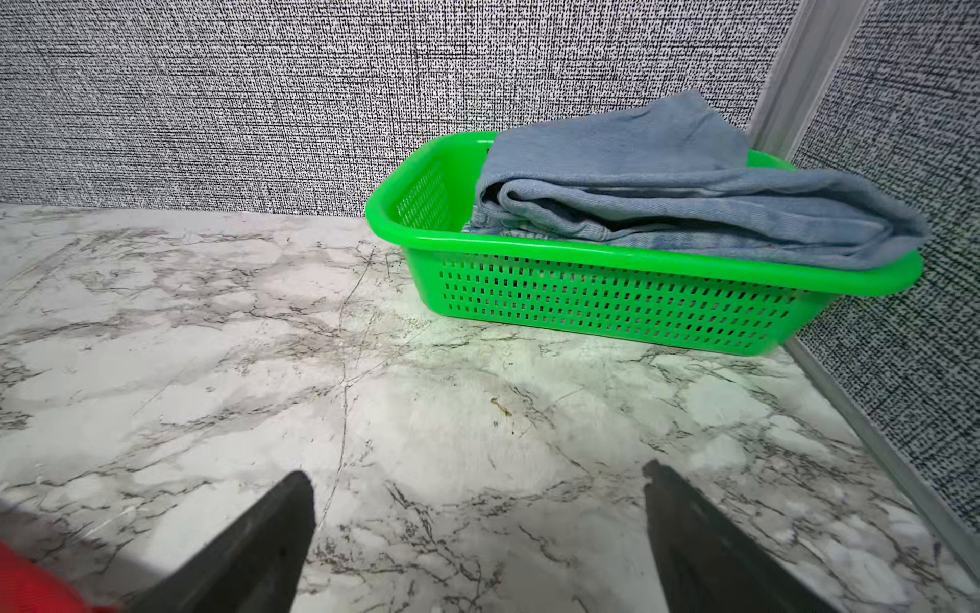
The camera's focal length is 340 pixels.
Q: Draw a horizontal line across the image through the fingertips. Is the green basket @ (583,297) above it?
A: Yes.
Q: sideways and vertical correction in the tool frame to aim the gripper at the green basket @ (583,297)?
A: Right 7.8 centimetres, then down 2.7 centimetres.
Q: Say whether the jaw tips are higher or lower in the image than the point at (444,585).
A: Higher.
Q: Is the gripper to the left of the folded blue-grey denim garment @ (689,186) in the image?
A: Yes.
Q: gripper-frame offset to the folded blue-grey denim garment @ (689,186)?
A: Right 12.4 centimetres, then up 5.2 centimetres, then forward 14.8 centimetres.
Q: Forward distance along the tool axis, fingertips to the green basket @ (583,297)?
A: 16.9 centimetres.
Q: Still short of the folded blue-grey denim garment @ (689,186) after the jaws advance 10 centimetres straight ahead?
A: Yes.
